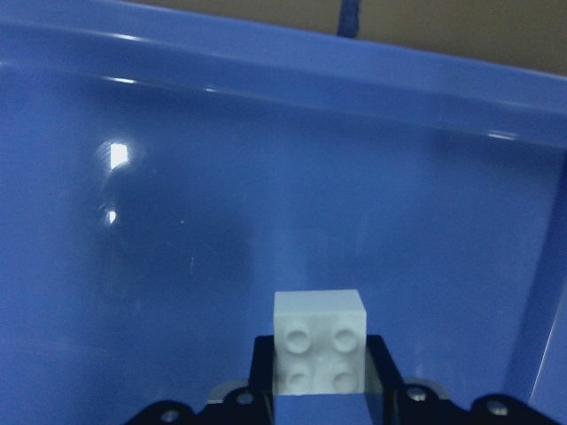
[request] Guess how far the surface at (308,280) is from the lens. I need it in cm.
[reply] 20.3 centimeters
[request] Say which is more distant from the camera: the surface at (36,173) or the surface at (541,84).
[reply] the surface at (36,173)
[request] the depth at the surface at (214,382) (cm)?
[reply] 21.3 centimeters
[request] what depth is the surface at (107,401) at
I need it in cm.
[reply] 21.3 centimeters
[request] What is the direct line distance between the surface at (308,280) and the surface at (455,268) (cm)?
[reply] 7.4 centimeters
[request] How far is the surface at (107,401) to the surface at (31,373) (cm)?
[reply] 4.1 centimeters
[request] does the camera sit more than 9 centimeters from the surface at (455,268)
Answer yes or no.
[reply] yes
[request] Is the surface at (31,373) more than 30 centimeters from where the picture was taken? Answer yes or no.
[reply] no
